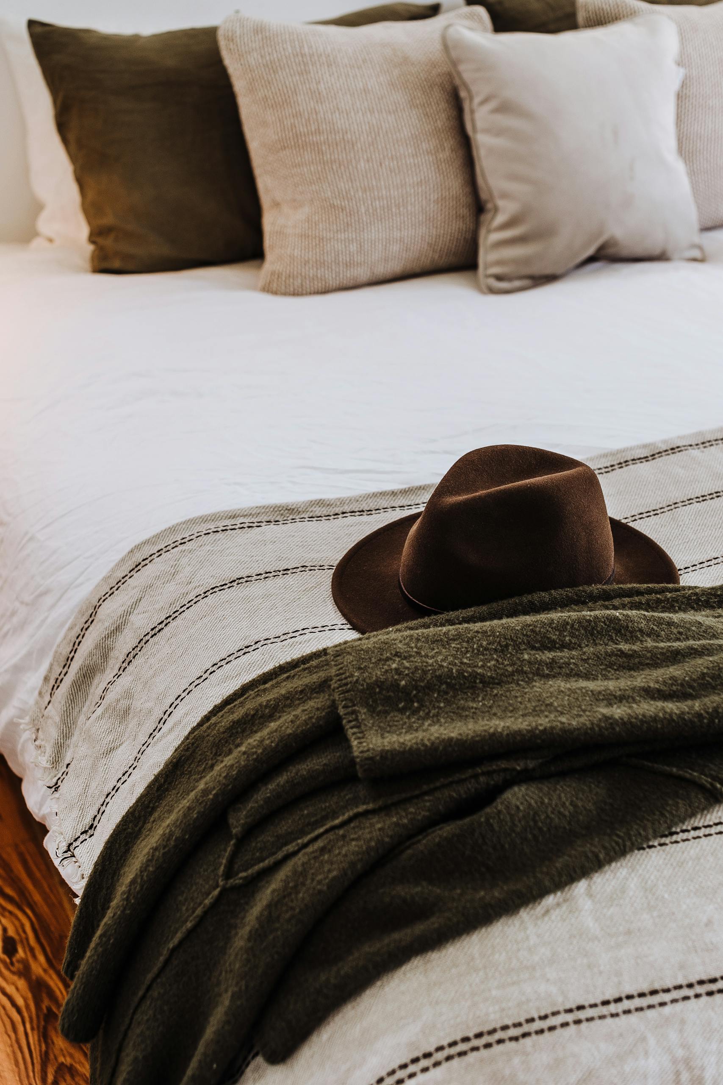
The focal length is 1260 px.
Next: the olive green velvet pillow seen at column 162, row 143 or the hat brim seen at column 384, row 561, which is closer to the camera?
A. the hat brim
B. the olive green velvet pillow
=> A. the hat brim
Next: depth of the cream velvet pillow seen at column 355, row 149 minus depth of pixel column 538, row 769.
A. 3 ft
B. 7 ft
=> A. 3 ft
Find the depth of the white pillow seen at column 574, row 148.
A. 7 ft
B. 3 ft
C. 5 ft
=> A. 7 ft
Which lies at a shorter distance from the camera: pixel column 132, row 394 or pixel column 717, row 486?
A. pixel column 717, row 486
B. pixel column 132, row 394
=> A. pixel column 717, row 486
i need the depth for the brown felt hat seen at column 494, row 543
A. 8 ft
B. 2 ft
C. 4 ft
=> C. 4 ft
